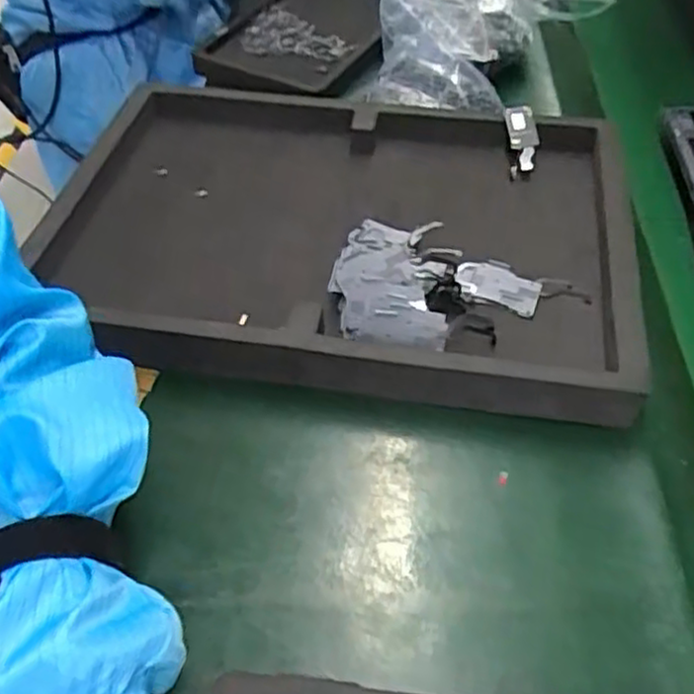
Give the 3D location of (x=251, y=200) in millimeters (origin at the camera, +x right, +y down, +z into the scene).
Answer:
(-77, -119, 585)

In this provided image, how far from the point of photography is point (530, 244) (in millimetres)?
540

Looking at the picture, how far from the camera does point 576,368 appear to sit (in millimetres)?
439

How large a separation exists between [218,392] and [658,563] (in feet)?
0.927

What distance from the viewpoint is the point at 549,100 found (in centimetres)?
71.9

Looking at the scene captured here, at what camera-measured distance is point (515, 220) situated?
0.565 m

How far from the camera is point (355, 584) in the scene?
0.391 metres

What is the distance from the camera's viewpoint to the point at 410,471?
0.434m

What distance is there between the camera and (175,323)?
1.517ft

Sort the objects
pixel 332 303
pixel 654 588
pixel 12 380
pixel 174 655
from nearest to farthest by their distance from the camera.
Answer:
pixel 174 655 < pixel 12 380 < pixel 654 588 < pixel 332 303

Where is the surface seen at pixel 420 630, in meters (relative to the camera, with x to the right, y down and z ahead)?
(0.038, 0.147, 0.375)

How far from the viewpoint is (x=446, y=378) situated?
1.452ft

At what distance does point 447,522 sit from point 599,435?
0.379 feet

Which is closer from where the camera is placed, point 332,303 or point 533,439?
point 533,439

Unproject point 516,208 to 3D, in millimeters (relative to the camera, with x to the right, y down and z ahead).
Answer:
(135, -110, 575)

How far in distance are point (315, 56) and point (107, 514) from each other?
1.740 ft

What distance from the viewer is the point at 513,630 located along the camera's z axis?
0.374 m

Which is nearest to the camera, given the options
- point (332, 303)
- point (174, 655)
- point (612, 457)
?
point (174, 655)

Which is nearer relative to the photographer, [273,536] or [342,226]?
[273,536]

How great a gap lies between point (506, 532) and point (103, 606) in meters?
0.221

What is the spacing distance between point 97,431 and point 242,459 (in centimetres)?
12.5

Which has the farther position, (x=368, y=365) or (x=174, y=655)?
(x=368, y=365)

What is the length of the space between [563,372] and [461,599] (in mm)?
146
